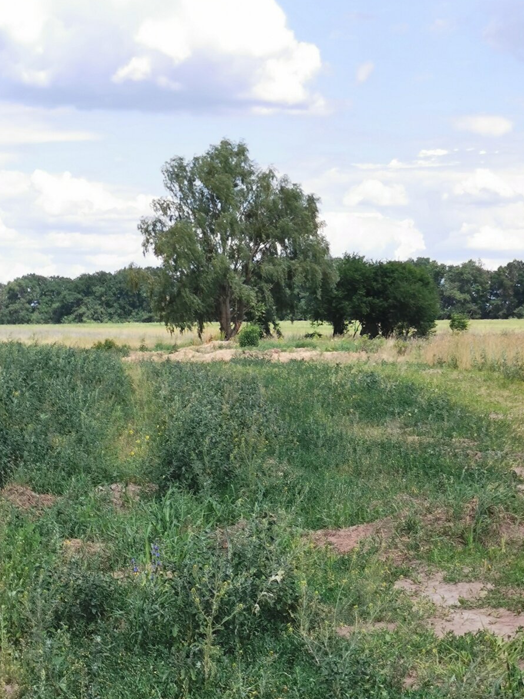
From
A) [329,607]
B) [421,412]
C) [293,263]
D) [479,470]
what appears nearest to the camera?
[329,607]

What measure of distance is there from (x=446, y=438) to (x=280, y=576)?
6.12m

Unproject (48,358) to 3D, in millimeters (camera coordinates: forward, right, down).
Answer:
(13480, -3571, 146)

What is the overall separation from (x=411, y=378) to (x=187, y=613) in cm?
1278

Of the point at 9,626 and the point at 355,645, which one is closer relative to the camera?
the point at 355,645

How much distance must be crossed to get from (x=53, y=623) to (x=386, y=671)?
2098mm

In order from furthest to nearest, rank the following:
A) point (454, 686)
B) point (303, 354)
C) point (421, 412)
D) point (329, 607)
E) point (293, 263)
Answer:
point (293, 263)
point (303, 354)
point (421, 412)
point (329, 607)
point (454, 686)

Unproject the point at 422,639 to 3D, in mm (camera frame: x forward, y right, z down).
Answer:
(4503, 886, 1599)

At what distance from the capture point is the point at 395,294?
152 feet

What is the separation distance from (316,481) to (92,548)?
104 inches

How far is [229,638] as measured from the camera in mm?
4512

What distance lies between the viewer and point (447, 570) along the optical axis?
231 inches

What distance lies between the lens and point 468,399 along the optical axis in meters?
14.0

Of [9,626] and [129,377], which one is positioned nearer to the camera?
[9,626]

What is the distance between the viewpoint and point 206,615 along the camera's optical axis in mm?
4586

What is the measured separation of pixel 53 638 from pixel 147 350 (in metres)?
28.2

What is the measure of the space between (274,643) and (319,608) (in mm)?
388

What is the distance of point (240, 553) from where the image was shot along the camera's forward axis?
5.04 metres

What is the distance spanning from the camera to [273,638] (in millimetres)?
4624

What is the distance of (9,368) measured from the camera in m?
11.8

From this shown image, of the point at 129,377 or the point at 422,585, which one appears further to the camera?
the point at 129,377

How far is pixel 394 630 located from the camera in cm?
469

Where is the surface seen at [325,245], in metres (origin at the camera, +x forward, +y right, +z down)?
(46.42, 3.66, -6.00)
